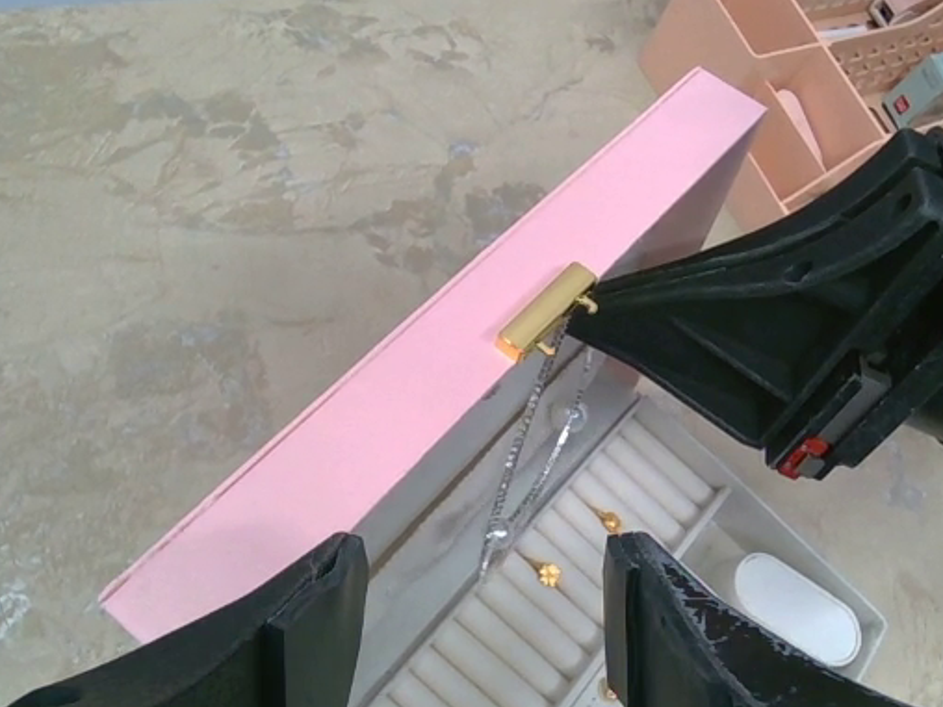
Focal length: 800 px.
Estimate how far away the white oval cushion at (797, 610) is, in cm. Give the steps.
Actual size: about 7.2 cm
Edges: (735, 569), (857, 650)
Size in pixels = sqrt((857 - 735)^2 + (650 - 569)^2) = 146 px
Distance from the camera = focal length * actual size / size in pixels = 800 * 7.2 / 146 = 39.5 cm
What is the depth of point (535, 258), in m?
0.20
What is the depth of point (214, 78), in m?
0.48
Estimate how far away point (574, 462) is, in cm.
37.9
